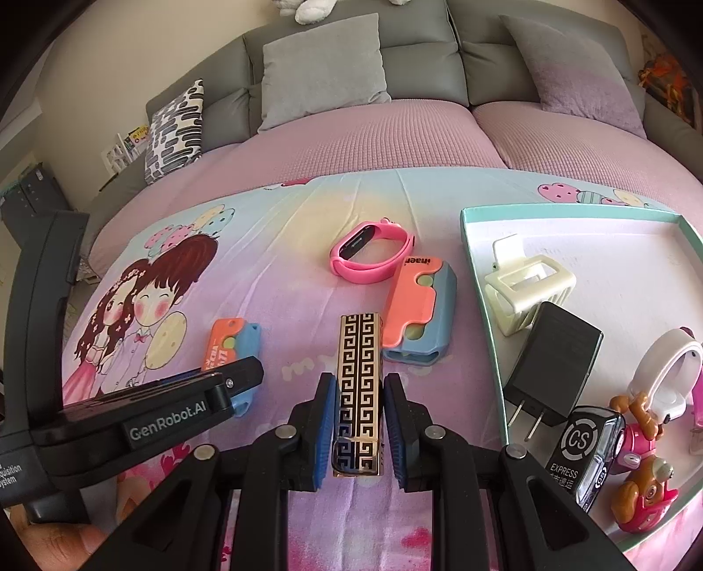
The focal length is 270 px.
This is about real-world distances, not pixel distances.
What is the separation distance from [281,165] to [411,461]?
488 millimetres

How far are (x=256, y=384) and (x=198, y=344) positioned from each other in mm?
92

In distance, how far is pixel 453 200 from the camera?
9.15 inches

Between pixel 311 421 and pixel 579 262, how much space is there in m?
0.214

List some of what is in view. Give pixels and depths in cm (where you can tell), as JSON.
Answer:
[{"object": "gold patterned lighter", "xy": [358, 387], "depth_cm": 11.3}, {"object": "tray", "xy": [475, 245]}]

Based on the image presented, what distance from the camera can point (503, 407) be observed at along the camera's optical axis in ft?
0.323

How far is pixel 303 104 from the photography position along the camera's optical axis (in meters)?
0.587

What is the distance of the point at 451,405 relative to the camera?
0.133 m

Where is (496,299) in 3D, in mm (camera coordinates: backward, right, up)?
(-141, 81, 6)

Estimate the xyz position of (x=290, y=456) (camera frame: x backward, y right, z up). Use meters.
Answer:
(-0.071, -0.020, -0.044)

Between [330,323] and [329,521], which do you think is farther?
[330,323]

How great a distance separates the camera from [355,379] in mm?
116

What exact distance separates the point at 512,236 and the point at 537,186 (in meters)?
0.156

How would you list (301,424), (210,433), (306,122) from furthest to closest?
(306,122) > (210,433) > (301,424)

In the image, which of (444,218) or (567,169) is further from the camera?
(567,169)

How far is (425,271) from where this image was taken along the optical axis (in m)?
0.168

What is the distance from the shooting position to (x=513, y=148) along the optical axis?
34.2 cm

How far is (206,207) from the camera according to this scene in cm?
38.1
